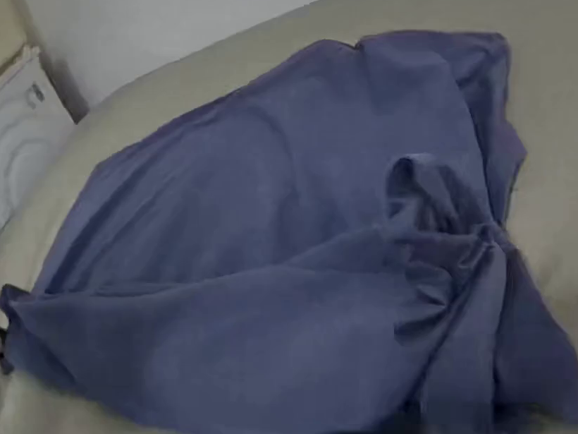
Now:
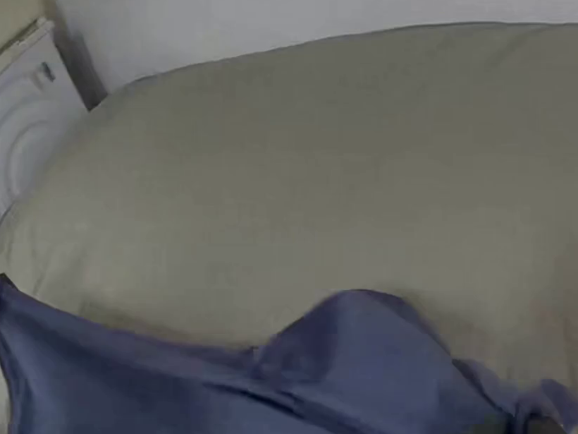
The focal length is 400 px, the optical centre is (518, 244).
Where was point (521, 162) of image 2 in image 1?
[456, 19]
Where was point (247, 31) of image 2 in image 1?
[221, 22]
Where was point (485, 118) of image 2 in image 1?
[428, 9]
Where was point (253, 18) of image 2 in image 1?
[225, 9]
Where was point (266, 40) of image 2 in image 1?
[239, 27]
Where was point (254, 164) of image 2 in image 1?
[249, 75]
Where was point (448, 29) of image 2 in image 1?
out of view
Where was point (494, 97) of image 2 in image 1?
[435, 0]
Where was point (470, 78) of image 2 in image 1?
out of view
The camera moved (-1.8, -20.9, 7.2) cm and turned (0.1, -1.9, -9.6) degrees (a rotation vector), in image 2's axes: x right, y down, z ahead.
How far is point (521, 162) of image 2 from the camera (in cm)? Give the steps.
Match in image 1: (456, 19)
Lens distortion: too large to triangulate
Depth by eye ≈ 37.3 cm
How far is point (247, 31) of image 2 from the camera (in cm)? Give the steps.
Match in image 1: (221, 22)
Lens distortion: too large to triangulate
Depth by eye ≈ 71.5 cm
